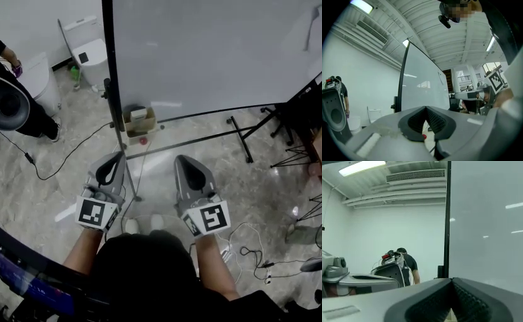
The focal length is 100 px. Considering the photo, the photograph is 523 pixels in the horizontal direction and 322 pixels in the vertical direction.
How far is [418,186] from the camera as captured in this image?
2.237m

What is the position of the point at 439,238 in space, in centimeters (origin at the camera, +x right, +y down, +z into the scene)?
(40.7, -6.7, 263.4)

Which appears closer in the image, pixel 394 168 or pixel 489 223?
pixel 489 223

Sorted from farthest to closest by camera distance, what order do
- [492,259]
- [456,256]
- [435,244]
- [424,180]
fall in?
[435,244]
[424,180]
[456,256]
[492,259]

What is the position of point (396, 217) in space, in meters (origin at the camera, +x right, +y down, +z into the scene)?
(-0.783, -0.698, 3.102)

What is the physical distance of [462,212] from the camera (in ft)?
1.235

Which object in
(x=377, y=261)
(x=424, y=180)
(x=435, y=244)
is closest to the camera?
(x=424, y=180)

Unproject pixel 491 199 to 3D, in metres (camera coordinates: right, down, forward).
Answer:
(0.260, -0.162, 0.319)

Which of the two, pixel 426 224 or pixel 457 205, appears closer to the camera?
pixel 457 205

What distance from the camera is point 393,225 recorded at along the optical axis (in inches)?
121.54

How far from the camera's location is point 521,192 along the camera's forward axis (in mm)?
253

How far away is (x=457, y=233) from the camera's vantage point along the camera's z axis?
1.228 feet

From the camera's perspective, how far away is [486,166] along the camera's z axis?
347 millimetres

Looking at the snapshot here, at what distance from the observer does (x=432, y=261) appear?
2618mm

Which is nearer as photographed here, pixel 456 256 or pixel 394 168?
pixel 456 256

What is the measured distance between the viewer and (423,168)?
193.5 centimetres

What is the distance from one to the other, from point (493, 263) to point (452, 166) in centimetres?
50.0

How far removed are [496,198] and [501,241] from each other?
173 mm

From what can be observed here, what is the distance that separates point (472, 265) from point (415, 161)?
2042 millimetres

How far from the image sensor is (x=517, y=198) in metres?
0.262

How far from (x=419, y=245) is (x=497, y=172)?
2525mm

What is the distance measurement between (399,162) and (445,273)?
233.5 centimetres

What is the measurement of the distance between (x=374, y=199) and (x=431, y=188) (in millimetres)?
1761
